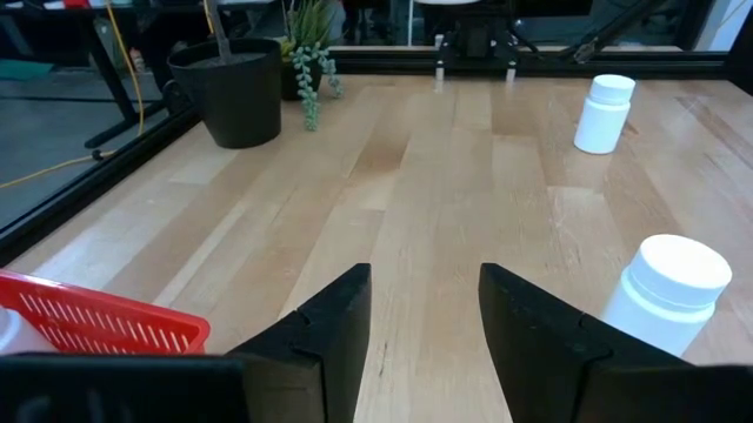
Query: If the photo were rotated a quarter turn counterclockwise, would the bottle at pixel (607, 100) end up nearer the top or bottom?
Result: top
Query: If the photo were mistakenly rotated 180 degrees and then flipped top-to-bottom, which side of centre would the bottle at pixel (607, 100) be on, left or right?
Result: left
